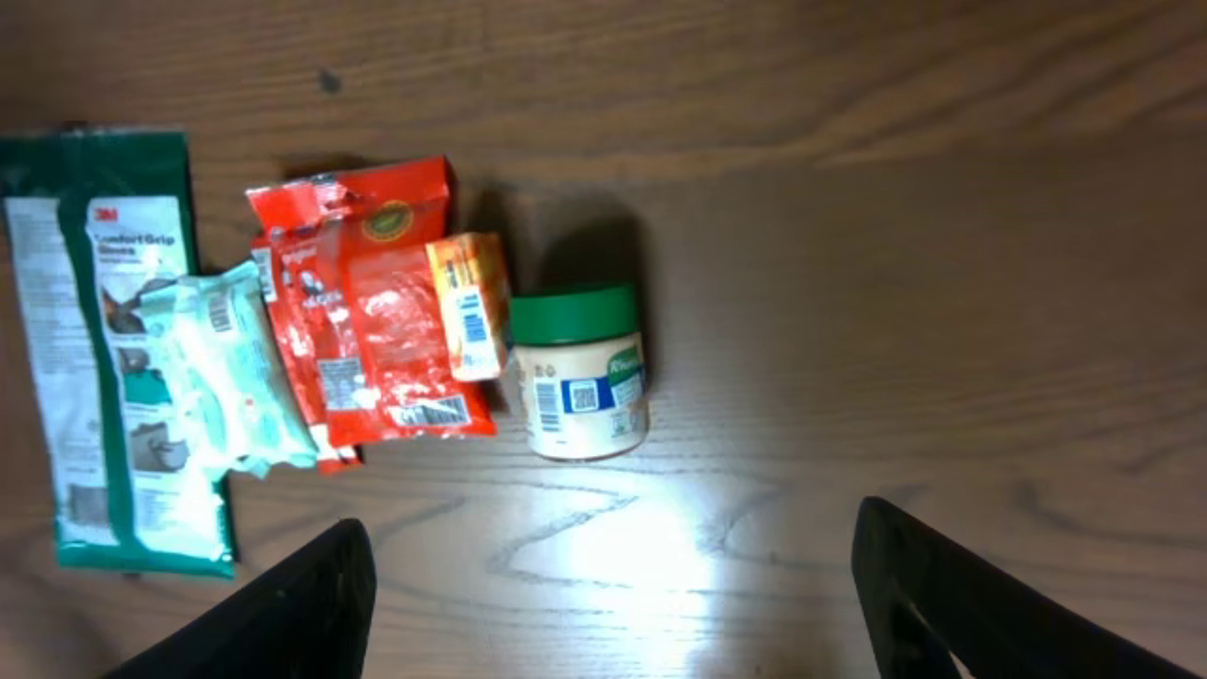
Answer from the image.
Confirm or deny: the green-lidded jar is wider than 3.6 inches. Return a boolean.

False

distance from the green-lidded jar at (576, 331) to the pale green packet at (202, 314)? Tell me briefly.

I'd say 9.5 inches.

